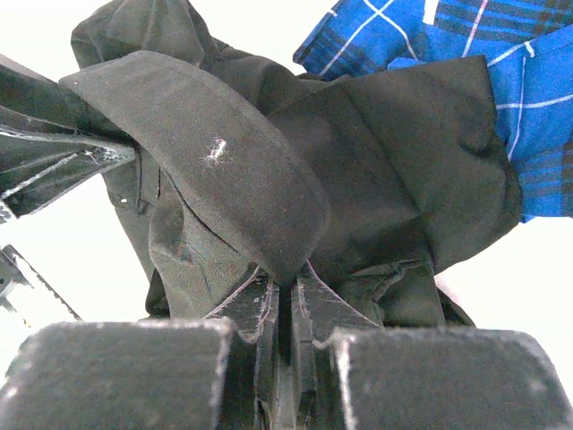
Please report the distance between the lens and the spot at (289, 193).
11.6 centimeters
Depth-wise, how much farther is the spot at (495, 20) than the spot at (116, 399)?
25.8 centimeters
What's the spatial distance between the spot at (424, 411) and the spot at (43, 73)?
52.9 centimeters
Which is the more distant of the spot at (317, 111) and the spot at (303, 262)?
the spot at (317, 111)
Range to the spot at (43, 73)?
41.7 centimeters
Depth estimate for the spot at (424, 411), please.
3.0 centimeters
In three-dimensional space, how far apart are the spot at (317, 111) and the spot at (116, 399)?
24.8 centimeters
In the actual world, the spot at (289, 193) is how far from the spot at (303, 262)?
2.4 centimeters
